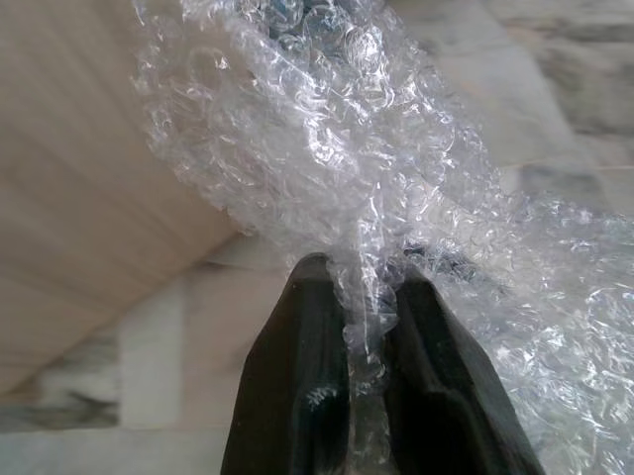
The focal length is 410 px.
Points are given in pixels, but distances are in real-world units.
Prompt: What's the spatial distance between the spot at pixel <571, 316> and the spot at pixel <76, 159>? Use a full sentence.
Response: The estimated distance from the spot at pixel <76, 159> to the spot at pixel <571, 316> is 41.2 cm.

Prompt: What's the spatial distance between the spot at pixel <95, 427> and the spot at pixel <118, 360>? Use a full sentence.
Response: The estimated distance from the spot at pixel <118, 360> to the spot at pixel <95, 427> is 12.9 cm.

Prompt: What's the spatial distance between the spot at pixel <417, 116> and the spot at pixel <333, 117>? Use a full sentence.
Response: The estimated distance from the spot at pixel <333, 117> to the spot at pixel <417, 116> is 3.1 cm.

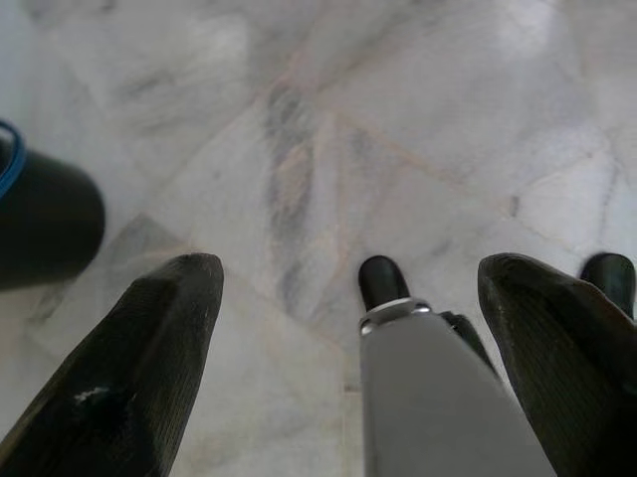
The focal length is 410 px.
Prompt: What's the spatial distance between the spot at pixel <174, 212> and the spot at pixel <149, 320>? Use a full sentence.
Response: The estimated distance from the spot at pixel <149, 320> to the spot at pixel <174, 212> is 69.6 cm.

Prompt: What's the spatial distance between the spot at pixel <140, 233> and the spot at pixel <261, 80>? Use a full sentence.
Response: The estimated distance from the spot at pixel <261, 80> to the spot at pixel <140, 233> is 34.6 cm.

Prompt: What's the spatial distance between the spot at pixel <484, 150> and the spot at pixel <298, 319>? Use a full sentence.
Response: The estimated distance from the spot at pixel <298, 319> to the spot at pixel <484, 150> is 40.2 cm.

